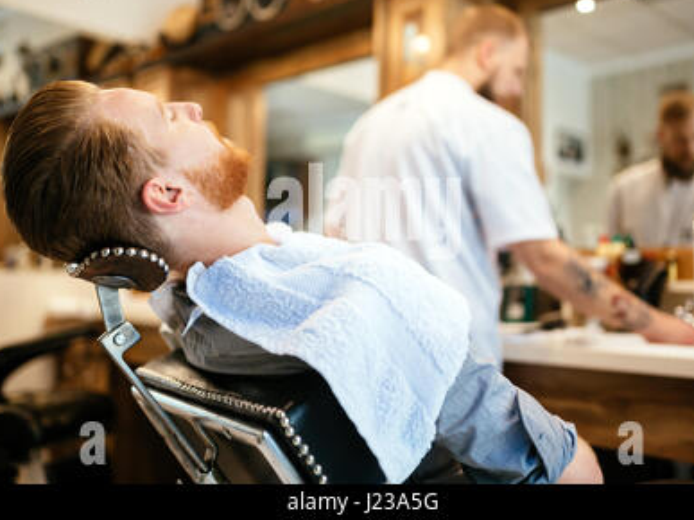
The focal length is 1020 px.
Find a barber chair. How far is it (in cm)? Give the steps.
Pixel: (234, 402)
Endpoints: (69, 269), (442, 481)
Span in pixels = √((442 − 69)² + (481 − 269)²) = 429 px
Physical span ≈ 61.8 cm
Depth = focal length × physical span ÷ span in pixels = 1020 × 61.8 ÷ 429 = 146.9 cm
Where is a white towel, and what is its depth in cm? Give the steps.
Pixel: (348, 329)
Endpoints: (226, 257), (445, 393)
Span in pixels = √((445 − 226)² + (393 − 257)²) = 258 px
Physical span ≈ 37.2 cm
Depth = focal length × physical span ÷ span in pixels = 1020 × 37.2 ÷ 258 = 147.1 cm
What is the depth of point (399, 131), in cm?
216.4
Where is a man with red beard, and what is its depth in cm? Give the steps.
Pixel: (212, 223)
Endpoints: (18, 121), (599, 481)
Span in pixels = √((599 − 18)² + (481 − 121)²) = 683 px
Physical span ≈ 102.2 cm
Depth = focal length × physical span ÷ span in pixels = 1020 × 102.2 ÷ 683 = 152.6 cm
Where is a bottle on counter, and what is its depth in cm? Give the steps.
Pixel: (519, 293)
Endpoints: (508, 253), (519, 321)
Span in pixels = √((519 − 508)² + (321 − 253)²) = 69 px
Physical span ≈ 19.8 cm
Depth = focal length × physical span ÷ span in pixels = 1020 × 19.8 ÷ 69 = 292.7 cm
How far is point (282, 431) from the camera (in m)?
1.395
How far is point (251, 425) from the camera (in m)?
1.418
